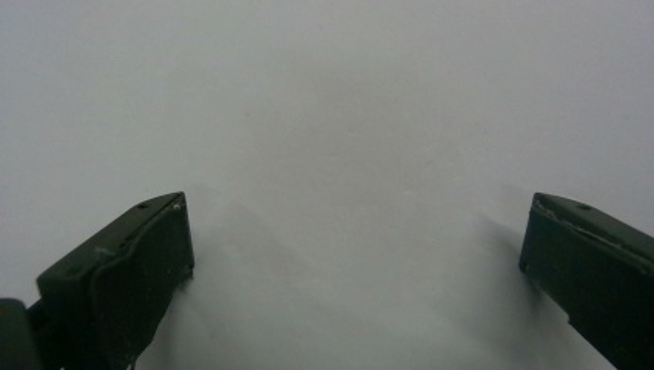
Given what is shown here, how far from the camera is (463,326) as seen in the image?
102 mm

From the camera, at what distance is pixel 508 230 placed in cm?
11.2

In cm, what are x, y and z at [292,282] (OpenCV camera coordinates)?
(-1.0, 3.1, 10.5)

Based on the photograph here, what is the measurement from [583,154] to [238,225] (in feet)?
0.417

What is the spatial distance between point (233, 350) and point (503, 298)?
0.084 meters

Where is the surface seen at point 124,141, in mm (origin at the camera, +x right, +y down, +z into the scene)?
(-75, -17, 124)

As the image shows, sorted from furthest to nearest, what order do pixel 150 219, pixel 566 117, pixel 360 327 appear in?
pixel 566 117
pixel 360 327
pixel 150 219

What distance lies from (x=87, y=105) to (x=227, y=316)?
0.100 metres

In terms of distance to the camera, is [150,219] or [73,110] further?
[73,110]

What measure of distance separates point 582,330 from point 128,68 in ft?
0.566

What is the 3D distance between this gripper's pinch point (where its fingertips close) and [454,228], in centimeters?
3.5

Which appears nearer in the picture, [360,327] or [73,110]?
[360,327]

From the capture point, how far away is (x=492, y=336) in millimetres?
100

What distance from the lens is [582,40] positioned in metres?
0.144

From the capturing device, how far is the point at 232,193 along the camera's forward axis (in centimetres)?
11.7

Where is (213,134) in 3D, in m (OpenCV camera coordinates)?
(-0.042, -0.019, 0.126)

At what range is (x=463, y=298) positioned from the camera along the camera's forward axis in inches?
4.12

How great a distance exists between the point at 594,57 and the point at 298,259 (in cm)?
14.8

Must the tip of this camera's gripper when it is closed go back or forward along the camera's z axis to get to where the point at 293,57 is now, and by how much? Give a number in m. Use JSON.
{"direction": "forward", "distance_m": 0.027}

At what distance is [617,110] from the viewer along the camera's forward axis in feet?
0.423

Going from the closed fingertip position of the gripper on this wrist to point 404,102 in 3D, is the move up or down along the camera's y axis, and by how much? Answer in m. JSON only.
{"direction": "up", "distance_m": 0.041}

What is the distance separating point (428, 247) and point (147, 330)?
83 millimetres

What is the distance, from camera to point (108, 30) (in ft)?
0.485

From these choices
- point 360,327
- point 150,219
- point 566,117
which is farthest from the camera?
point 566,117

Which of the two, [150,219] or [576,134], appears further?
[576,134]

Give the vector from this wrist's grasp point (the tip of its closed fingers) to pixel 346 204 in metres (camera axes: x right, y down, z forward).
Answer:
(-0.002, -0.002, 0.004)

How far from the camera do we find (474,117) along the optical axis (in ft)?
0.421
